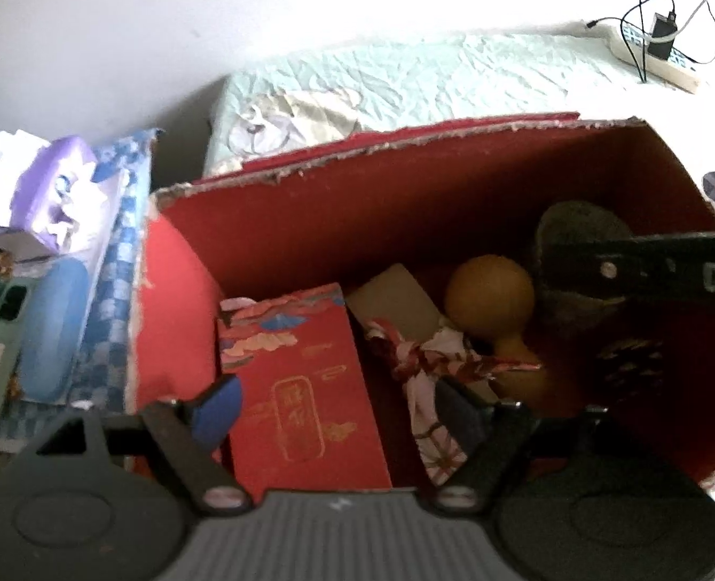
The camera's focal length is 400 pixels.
Distance of the spot at pixel (329, 159) from the lens, in m? Digits only.

0.182

how far the open red carton at pixel (384, 218) from the floral cloth at pixel (432, 362)
Measure in m. Digits only.

0.087

I want to know how far the purple printed pack at pixel (59, 196) is from the camera. Measure in m. Digits only.

0.361

Please report the distance between the lens and the open red carton at pixel (384, 218). Measure in m. Digits only.

0.228

Which is farther out, the spot at pixel (301, 84) or the tan gourd at pixel (488, 292)?

spot at pixel (301, 84)

Tell me the depth offset from the floral cloth at pixel (432, 362) to the spot at pixel (241, 283). Measure in m. Digits only.

0.051

The spot at pixel (381, 89) closer than the spot at pixel (441, 275)?

No.

From this vantage point, how far off is the spot at pixel (526, 162), in m? Digits only.

0.205

